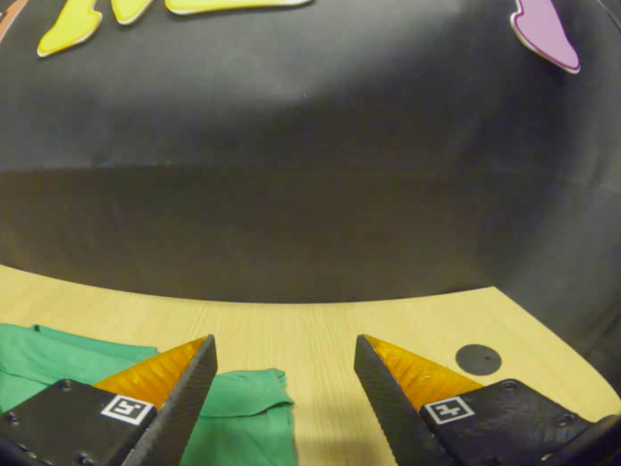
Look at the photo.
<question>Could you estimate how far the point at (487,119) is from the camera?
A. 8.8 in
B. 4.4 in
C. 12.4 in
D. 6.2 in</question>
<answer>A.</answer>
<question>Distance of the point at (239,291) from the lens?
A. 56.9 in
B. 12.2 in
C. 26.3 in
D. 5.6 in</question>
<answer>B.</answer>
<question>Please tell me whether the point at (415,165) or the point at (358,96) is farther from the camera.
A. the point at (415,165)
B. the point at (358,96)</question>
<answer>A.</answer>
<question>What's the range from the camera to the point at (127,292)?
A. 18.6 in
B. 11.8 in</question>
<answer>B.</answer>
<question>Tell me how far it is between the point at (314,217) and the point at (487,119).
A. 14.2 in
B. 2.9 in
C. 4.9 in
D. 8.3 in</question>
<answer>D.</answer>
